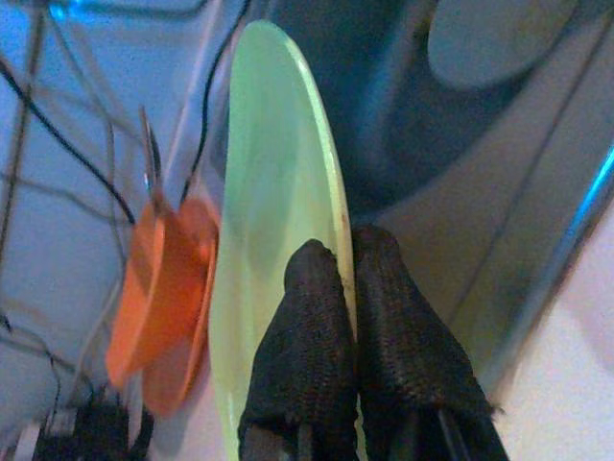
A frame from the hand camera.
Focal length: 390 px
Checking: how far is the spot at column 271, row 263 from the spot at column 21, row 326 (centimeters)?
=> 51.0 centimeters
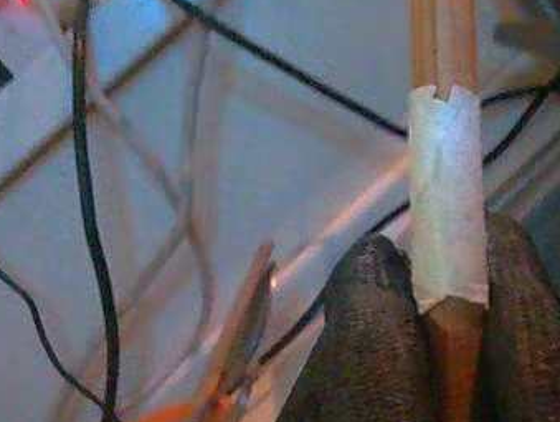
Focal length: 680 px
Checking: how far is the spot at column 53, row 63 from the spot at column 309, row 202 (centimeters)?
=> 17.9 centimeters
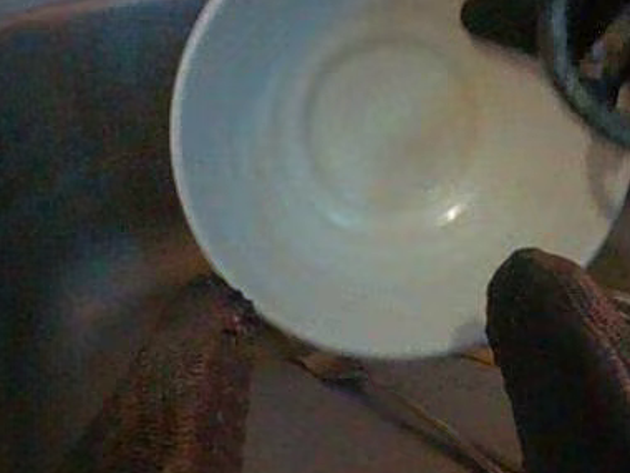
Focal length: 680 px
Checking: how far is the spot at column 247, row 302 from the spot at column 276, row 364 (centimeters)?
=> 30.4 centimeters
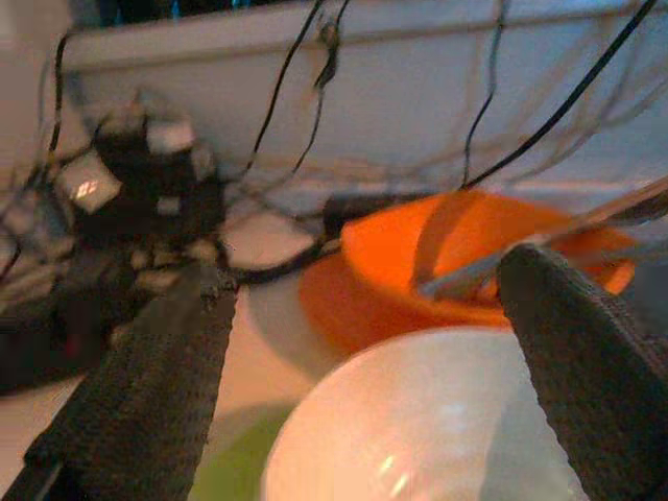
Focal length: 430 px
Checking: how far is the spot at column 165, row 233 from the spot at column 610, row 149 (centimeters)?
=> 48.5 centimeters
